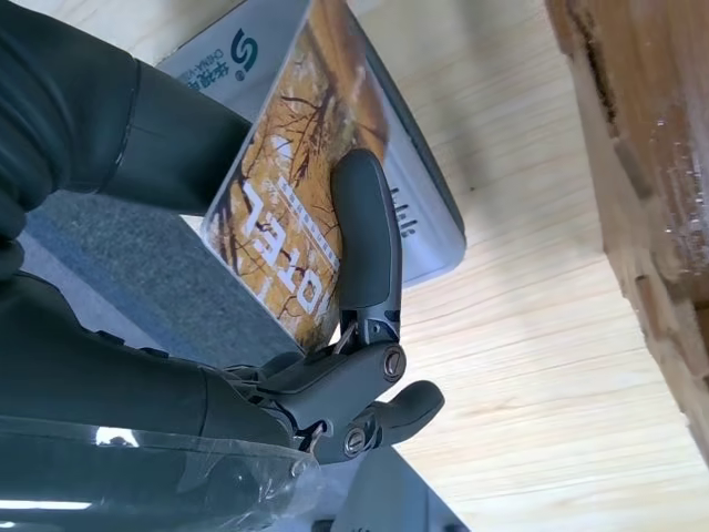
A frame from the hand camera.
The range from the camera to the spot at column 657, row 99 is 13.7 centimetres.
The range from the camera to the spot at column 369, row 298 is 13.3 centimetres.
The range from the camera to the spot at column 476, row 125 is 19.3 centimetres.
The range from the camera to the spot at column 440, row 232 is 19.3 centimetres.
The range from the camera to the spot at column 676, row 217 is 14.4 centimetres.
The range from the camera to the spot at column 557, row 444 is 33.8 centimetres.
